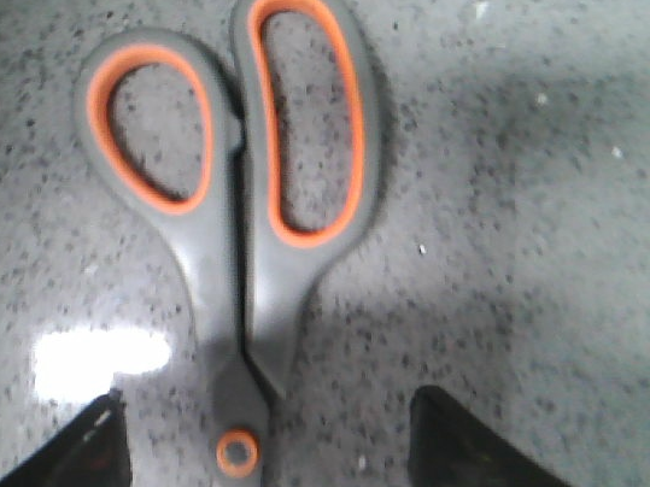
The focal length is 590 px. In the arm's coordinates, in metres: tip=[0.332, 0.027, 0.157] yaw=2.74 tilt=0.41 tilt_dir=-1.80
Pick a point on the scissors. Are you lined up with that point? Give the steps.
Scissors: pixel (249, 301)
Where the gripper would land: (281, 398)
Offset right in the picture ≈ -0.008 m
Offset up in the picture ≈ 0.026 m
Picture right, in the arm's axes = (cos(yaw), sin(yaw)) = (cos(2.74), sin(2.74)) = (-0.920, 0.391)
Picture up, in the arm's axes = (-sin(yaw), cos(yaw)) = (-0.391, -0.920)
Move = offset right × picture right + offset up × picture up = -0.008 × (-0.920, 0.391) + 0.026 × (-0.391, -0.920) = (-0.003, -0.027) m
Target = tip + move = (0.332, 0.027) + (-0.003, -0.027) = (0.329, 0.000) m
Distance to move = √((-0.003)² + (-0.027)²) = 0.027 m
Lined up (within 0.02 m)? 0.027 ≥ 0.02, so no
